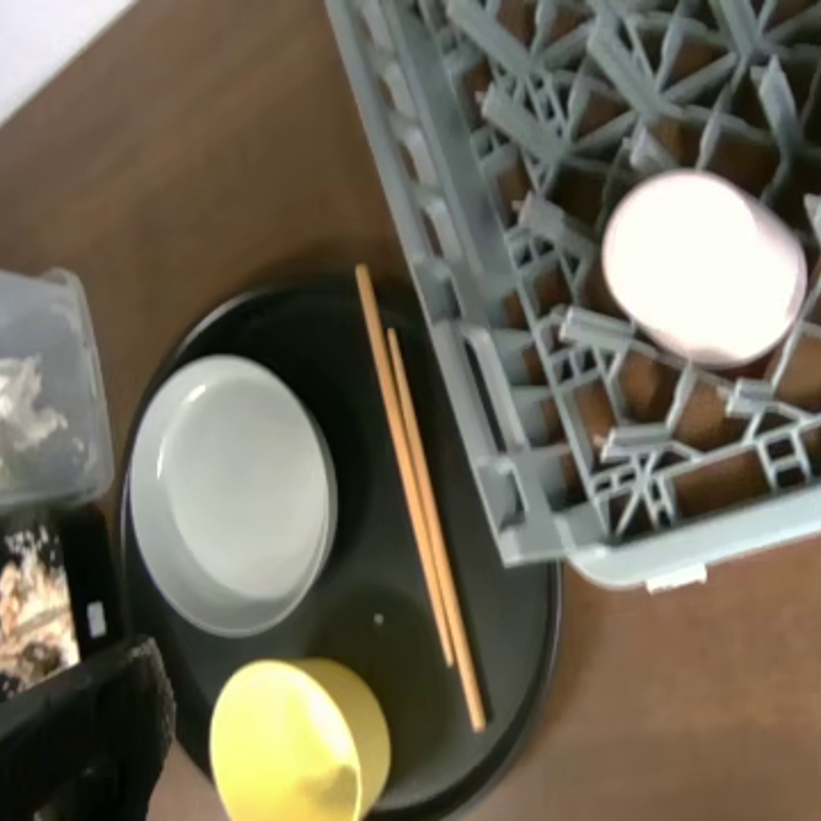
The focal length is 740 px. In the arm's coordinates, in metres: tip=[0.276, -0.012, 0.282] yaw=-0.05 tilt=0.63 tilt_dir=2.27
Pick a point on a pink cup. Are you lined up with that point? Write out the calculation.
Pink cup: at (701, 261)
Where the gripper would land, going straight down: (782, 495)
Offset right in the image ~ -0.019 m
Offset up in the image ~ 0.092 m
Image right, in the arm's axes = (cos(yaw), sin(yaw)) = (cos(-0.05), sin(-0.05)) = (0.999, -0.050)
Image up, in the arm's axes = (-sin(yaw), cos(yaw)) = (0.050, 0.999)
Move = offset right * image right + offset up * image up = -0.019 * (0.999, -0.050) + 0.092 * (0.050, 0.999) = (-0.014, 0.093) m
New position = tip + move = (0.276, -0.012) + (-0.014, 0.093) = (0.262, 0.081) m
Distance to move = sqrt((-0.014)**2 + 0.093**2) = 0.094 m
Lined up (within 0.02 m)? 0.094 >= 0.02, so no
